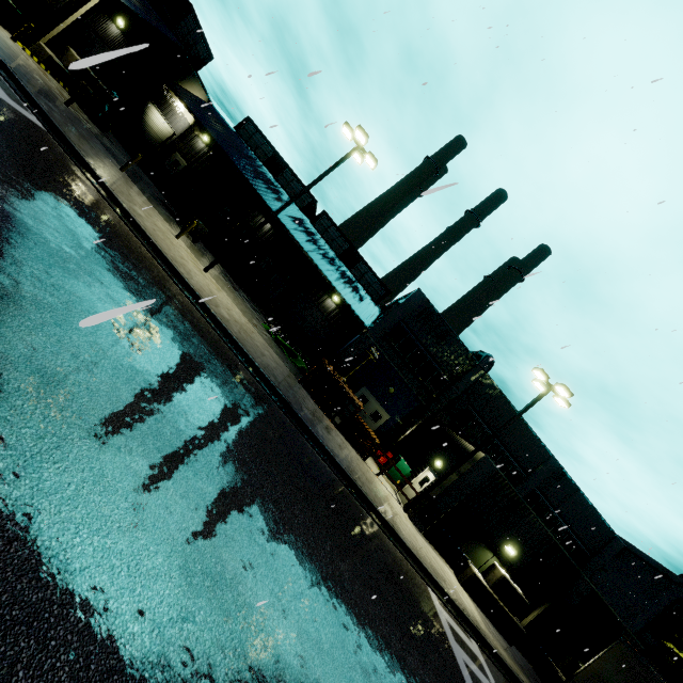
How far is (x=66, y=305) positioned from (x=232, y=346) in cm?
666

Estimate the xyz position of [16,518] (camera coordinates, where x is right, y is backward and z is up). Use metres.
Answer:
(-2.60, -2.73, -1.41)

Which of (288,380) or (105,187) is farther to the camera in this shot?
(288,380)

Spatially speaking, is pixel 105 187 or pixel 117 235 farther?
pixel 105 187

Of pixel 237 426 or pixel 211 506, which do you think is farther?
pixel 237 426

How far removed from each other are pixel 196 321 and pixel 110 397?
6276mm

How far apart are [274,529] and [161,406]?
9.47ft

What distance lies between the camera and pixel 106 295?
6738 mm

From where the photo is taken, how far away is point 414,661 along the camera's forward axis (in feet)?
23.1

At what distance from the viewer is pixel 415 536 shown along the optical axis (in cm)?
1523

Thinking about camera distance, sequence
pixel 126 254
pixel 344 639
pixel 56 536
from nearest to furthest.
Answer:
pixel 56 536 → pixel 344 639 → pixel 126 254

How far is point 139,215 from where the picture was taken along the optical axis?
13.0 m

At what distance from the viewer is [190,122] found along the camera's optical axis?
3083 cm

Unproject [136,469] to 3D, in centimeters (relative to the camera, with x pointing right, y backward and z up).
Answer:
(-252, -420, -157)

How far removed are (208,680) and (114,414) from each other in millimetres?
3133

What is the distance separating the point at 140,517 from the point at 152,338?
14.0 ft

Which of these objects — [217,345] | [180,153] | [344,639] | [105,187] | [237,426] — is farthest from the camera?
[180,153]

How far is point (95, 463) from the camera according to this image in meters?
3.74

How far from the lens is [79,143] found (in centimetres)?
1285

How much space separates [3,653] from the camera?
2.15m

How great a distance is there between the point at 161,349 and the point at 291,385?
8.36 meters

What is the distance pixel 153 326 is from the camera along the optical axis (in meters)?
7.62

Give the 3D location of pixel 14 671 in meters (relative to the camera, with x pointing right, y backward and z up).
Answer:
(-2.05, -2.14, -2.07)
